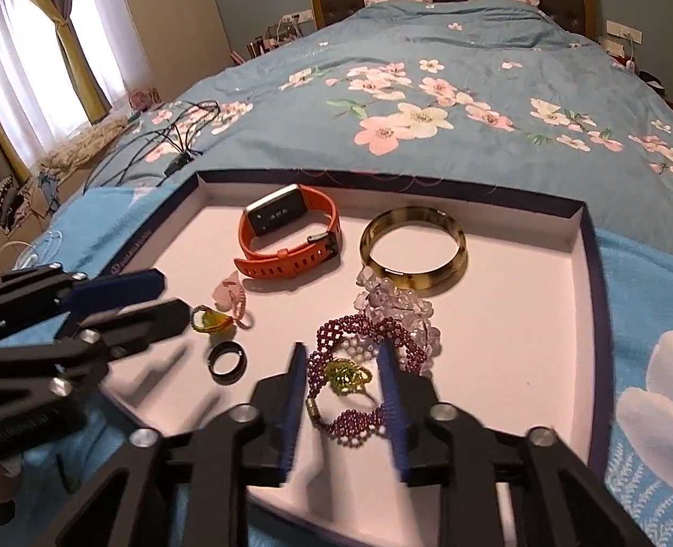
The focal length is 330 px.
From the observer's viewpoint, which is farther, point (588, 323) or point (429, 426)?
point (588, 323)

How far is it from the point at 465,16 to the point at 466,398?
1745mm

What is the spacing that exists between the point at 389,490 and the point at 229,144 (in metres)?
0.52

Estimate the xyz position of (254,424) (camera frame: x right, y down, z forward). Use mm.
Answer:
(-20, 36, 72)

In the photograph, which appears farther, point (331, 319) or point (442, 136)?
point (442, 136)

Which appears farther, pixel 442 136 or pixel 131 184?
pixel 131 184

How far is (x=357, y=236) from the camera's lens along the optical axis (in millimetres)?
209

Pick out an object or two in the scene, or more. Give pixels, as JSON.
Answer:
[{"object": "purple bead bracelet", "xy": [367, 345]}, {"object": "clear crystal bracelet", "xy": [394, 302]}]

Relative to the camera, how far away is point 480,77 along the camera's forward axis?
62.9 cm

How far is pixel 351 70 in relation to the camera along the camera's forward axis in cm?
60.3

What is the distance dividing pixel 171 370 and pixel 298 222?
130mm

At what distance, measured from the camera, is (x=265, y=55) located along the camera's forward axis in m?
1.18

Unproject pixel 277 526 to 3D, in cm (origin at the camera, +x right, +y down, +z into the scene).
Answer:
(-2.5, 10.5, 10.7)

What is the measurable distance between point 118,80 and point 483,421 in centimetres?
294.9

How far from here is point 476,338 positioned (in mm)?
147

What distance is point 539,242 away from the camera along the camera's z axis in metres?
0.17

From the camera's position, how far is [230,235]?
0.781ft

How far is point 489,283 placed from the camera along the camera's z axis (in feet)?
0.54
